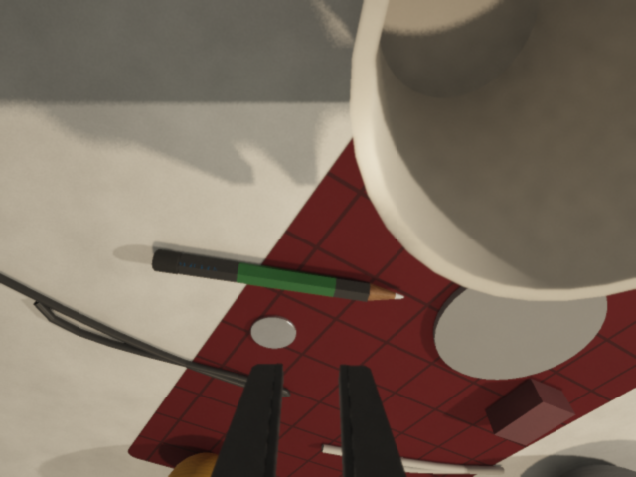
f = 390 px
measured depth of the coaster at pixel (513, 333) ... 22 cm
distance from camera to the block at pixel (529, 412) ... 24 cm
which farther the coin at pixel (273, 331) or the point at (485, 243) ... the coin at pixel (273, 331)
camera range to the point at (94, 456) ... 30 cm
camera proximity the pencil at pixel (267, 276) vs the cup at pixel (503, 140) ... the cup
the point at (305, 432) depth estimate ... 28 cm
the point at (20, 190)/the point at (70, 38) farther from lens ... the point at (20, 190)
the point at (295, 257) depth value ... 19 cm
